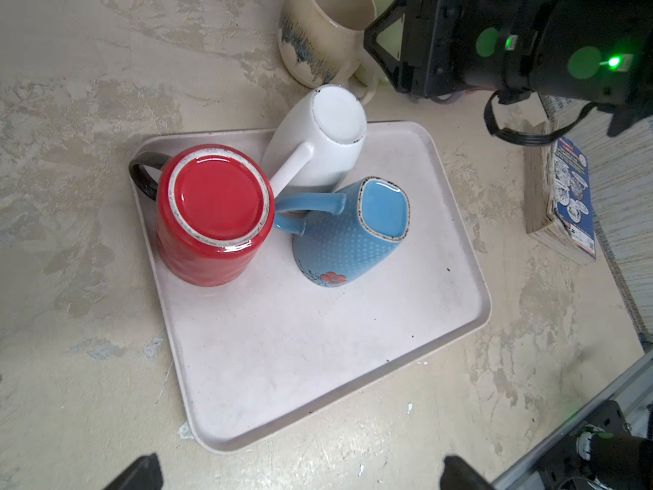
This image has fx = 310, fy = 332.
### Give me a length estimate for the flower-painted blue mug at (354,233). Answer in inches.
It measures roughly 4.4 inches.

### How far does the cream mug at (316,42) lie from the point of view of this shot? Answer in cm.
33.4 centimeters from the camera.

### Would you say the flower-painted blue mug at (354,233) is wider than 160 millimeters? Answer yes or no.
no

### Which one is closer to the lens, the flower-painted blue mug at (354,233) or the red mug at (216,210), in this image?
The red mug sits closer.

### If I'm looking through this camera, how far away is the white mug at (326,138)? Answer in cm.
Depth: 23.7 centimeters.

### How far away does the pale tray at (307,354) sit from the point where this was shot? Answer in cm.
29.7 centimeters.

